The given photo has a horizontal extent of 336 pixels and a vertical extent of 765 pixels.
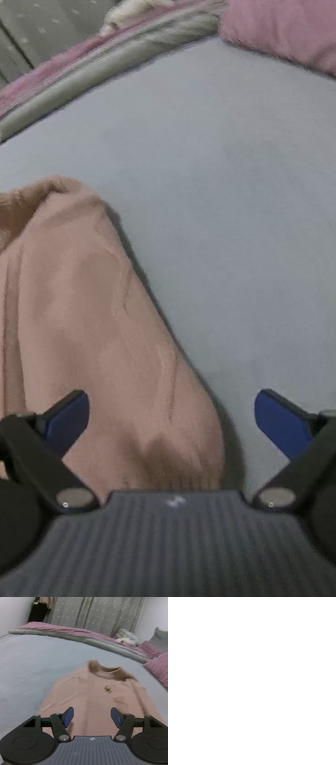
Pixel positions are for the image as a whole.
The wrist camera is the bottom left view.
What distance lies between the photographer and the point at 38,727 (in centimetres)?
6.9

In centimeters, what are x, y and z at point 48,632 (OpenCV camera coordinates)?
(-38.5, -52.9, 89.4)

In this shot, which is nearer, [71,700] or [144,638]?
[71,700]

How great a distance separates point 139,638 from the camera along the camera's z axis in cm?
166.2

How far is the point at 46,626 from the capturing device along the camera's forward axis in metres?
0.973

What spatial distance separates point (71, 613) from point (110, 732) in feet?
8.113

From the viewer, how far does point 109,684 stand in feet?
1.294

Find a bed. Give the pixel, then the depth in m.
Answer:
(26,664), 0.390 m

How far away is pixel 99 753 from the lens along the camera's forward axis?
4.4cm

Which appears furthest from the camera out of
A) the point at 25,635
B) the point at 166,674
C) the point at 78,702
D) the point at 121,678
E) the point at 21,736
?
the point at 25,635

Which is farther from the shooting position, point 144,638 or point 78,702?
point 144,638

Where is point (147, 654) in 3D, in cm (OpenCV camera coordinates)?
(83.8, -37.5, 104.5)

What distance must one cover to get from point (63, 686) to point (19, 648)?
517 millimetres

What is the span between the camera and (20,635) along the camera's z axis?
0.833 metres

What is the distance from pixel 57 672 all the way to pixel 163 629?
5.999 feet

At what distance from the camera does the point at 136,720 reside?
8.3 cm

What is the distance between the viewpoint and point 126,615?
187.2 centimetres

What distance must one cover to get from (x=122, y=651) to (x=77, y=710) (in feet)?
2.911
